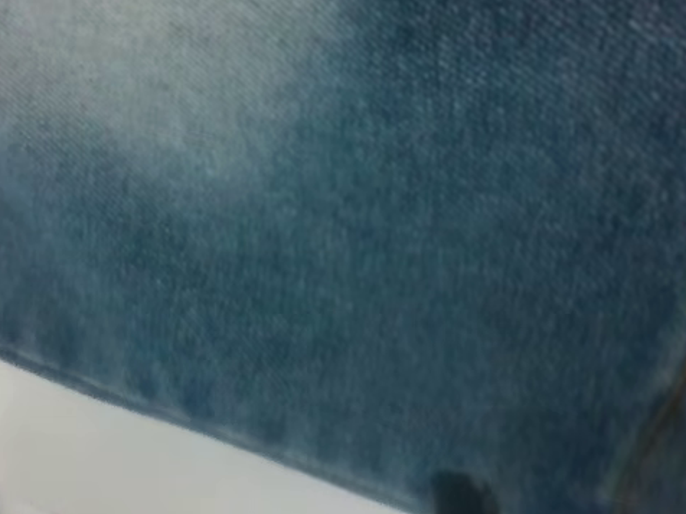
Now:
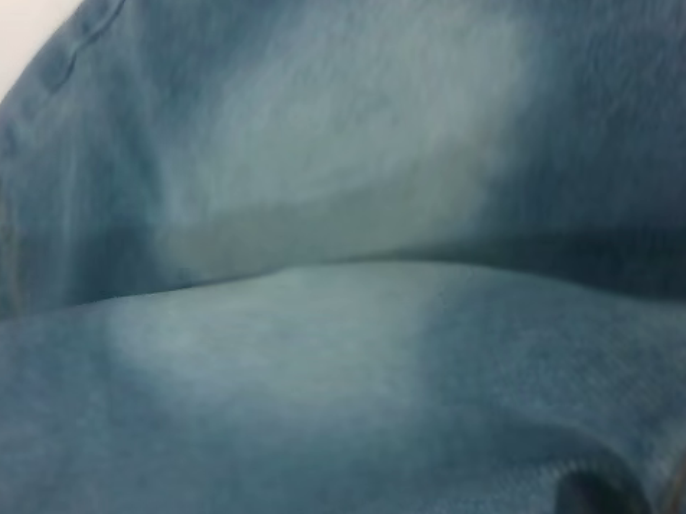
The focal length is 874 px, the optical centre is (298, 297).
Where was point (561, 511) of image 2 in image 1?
on the gripper
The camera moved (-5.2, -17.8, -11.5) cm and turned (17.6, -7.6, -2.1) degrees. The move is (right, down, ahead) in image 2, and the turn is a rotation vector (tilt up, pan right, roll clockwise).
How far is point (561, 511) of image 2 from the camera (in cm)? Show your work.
In image 1: it moves with the camera, so can't triangulate
Depth by eye ≈ 12.0 cm
